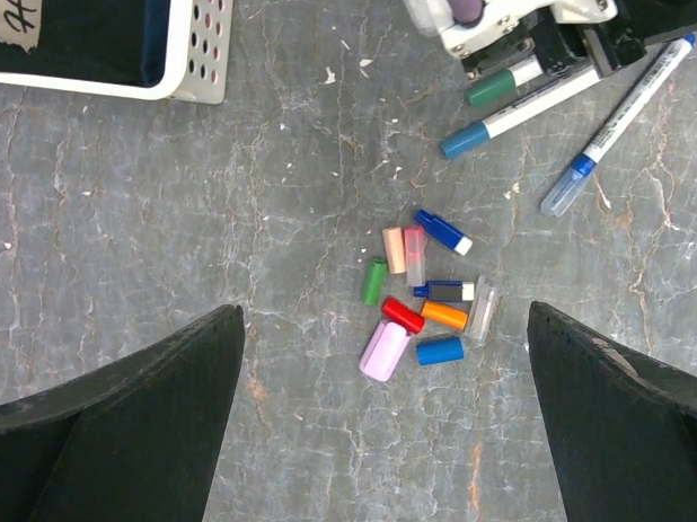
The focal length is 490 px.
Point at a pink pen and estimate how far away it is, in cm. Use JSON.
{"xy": [390, 338], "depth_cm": 32.9}
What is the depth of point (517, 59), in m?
0.31
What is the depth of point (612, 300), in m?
0.33
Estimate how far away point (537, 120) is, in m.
0.31
